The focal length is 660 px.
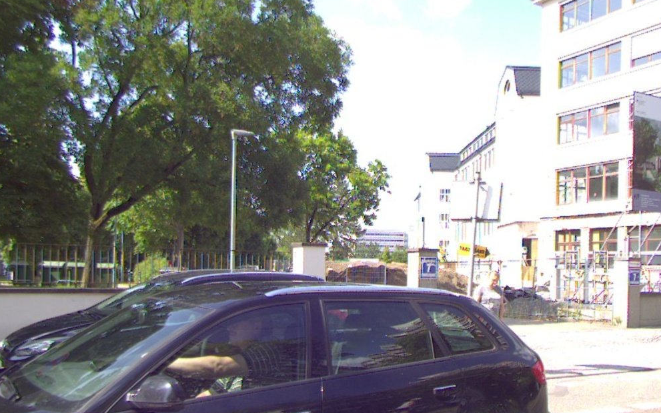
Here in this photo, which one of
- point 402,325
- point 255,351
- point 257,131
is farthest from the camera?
point 257,131

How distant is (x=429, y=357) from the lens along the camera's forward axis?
363 cm

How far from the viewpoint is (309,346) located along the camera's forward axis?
136 inches

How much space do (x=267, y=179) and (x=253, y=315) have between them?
16786 mm

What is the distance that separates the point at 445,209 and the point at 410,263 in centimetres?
425

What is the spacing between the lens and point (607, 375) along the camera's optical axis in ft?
31.5

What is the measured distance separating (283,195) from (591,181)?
125ft

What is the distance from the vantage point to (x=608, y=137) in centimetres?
4360

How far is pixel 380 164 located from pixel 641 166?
25.9 m

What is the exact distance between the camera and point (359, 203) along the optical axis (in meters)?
42.9

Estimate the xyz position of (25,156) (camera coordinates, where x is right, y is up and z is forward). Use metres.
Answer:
(-7.62, 1.17, 16.64)

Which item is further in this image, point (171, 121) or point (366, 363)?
point (171, 121)

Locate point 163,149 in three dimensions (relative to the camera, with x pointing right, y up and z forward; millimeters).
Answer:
(-4741, 1523, 18940)

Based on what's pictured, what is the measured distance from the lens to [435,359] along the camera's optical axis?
351 cm

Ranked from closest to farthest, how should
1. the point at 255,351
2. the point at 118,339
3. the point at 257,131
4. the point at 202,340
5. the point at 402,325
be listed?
the point at 202,340, the point at 255,351, the point at 118,339, the point at 402,325, the point at 257,131

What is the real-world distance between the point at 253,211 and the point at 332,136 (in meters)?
25.1

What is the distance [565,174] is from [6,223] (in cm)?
3846

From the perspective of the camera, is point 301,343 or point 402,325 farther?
point 402,325

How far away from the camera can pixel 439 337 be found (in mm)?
3904

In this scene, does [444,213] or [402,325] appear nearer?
[402,325]

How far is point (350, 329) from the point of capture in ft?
10.5

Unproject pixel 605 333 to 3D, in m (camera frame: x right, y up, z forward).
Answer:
(6.80, -3.01, 15.96)

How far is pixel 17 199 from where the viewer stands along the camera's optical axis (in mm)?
18753
